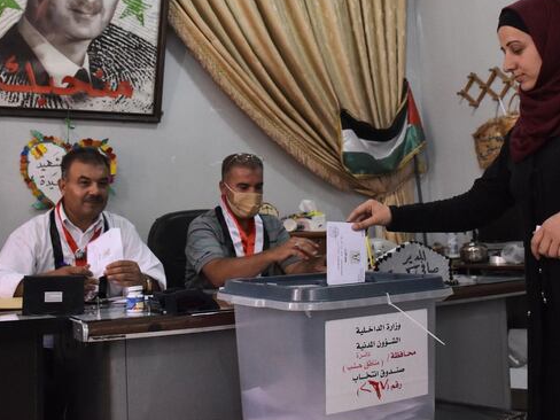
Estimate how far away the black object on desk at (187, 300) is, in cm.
200.8
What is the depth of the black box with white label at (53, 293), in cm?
199.2
